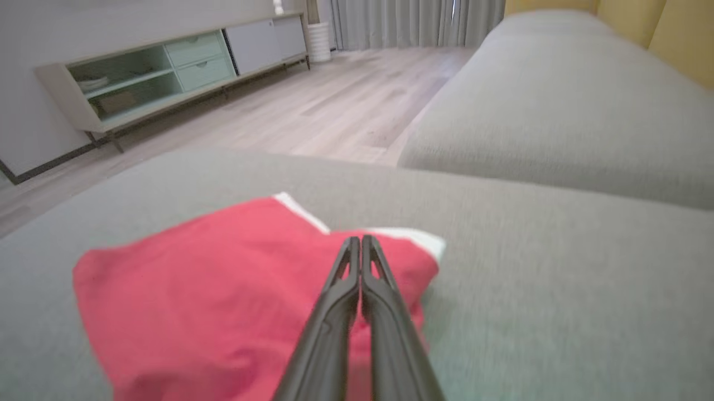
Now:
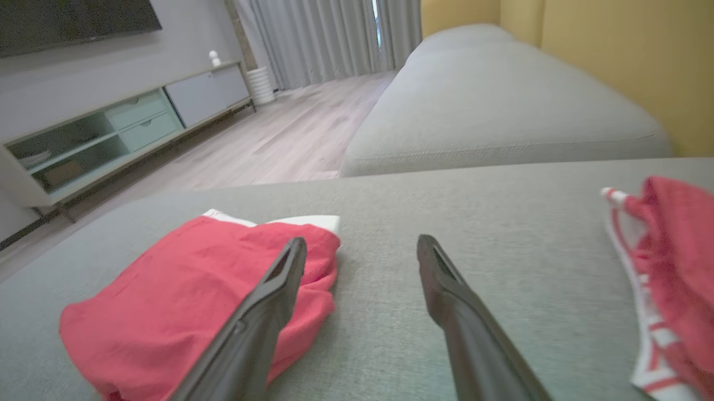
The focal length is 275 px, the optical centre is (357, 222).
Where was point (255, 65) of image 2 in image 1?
[317, 20]
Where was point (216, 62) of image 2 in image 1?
[279, 10]
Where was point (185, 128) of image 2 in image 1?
[238, 75]
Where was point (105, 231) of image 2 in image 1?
[150, 180]
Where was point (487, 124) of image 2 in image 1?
[595, 136]
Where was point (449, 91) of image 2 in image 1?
[546, 84]
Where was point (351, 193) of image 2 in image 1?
[430, 196]
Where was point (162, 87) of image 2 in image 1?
[222, 28]
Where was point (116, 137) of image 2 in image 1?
[171, 74]
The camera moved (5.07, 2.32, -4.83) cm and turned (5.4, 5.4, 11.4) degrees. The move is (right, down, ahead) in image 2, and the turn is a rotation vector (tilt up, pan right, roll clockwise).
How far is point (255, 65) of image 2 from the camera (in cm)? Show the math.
Same point in image 1: (317, 20)
Lens distortion: small
Corrected for the turn = (317, 20) rotated by (-5.4, -5.4, -11.4) degrees = (258, 67)
Parallax in x = 258 - 255 = 3 px, too small to triangulate
Estimated depth: about 300.4 cm
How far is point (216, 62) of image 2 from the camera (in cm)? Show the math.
Same point in image 1: (279, 10)
Lens distortion: small
Corrected for the turn = (279, 10) rotated by (-5.4, -5.4, -11.4) degrees = (219, 63)
Parallax in x = 219 - 216 = 3 px, too small to triangulate
Estimated depth: about 259.6 cm
